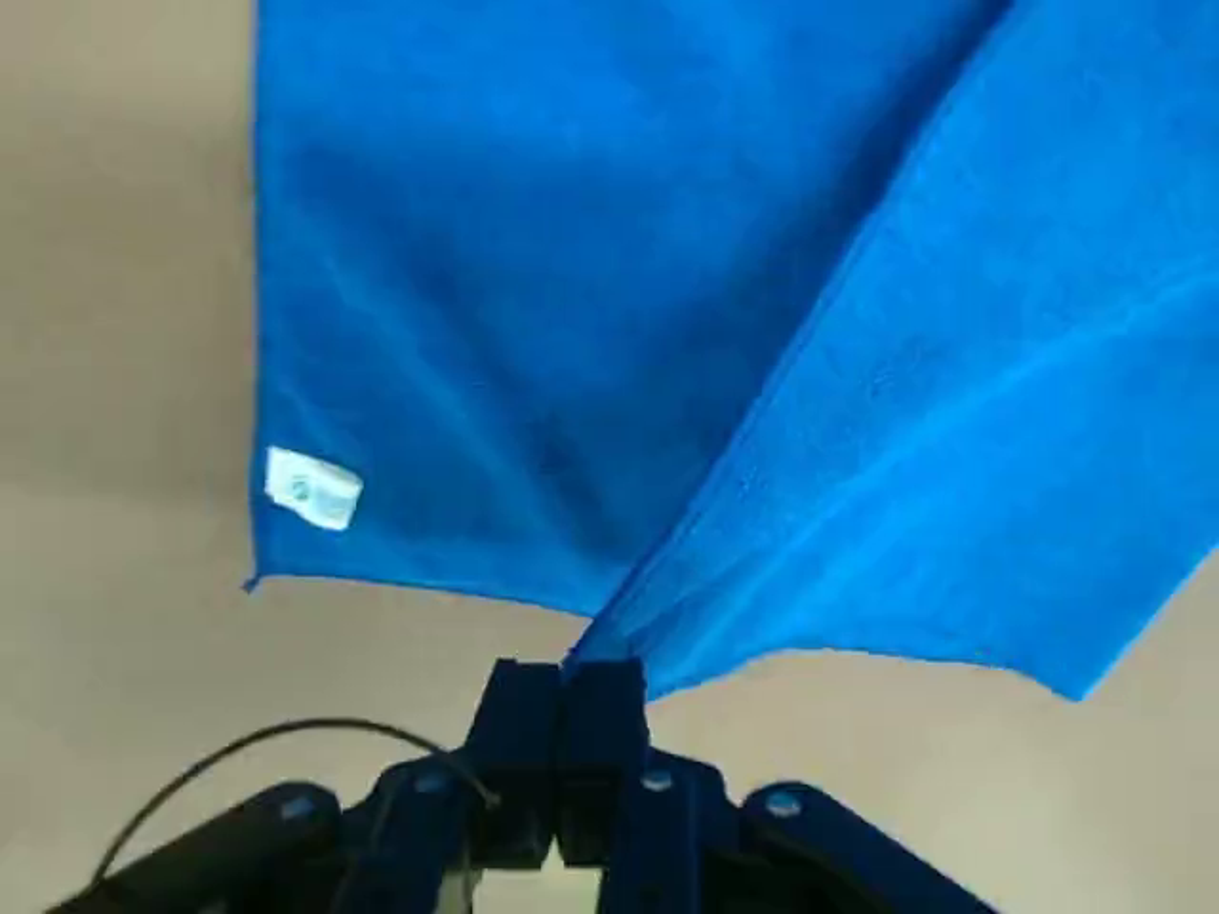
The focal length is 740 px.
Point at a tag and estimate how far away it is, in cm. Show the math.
Pixel: (311, 490)
Endpoints: (265, 474), (355, 505)
Size in pixels = sqrt((355 - 265)**2 + (505 - 474)**2) = 95 px
Real size ~ 3.3 cm
Distance from the camera = focal length * real size / size in pixels = 740 * 3.3 / 95 = 25.7 cm
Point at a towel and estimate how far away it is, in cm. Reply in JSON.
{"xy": [629, 284], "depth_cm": 24.1}
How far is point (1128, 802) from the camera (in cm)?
43.6
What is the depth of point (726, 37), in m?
0.21
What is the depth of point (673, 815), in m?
0.09
